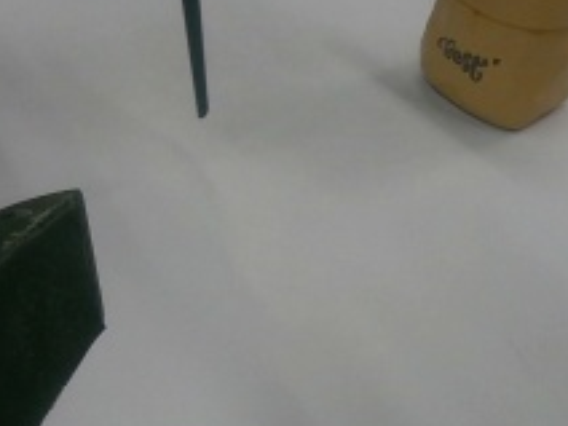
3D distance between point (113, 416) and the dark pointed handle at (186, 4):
15.1 centimeters
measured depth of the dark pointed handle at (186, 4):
22.8 centimeters
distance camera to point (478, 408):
19.1 centimeters
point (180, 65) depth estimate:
34.9 centimeters
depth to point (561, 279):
22.6 centimeters
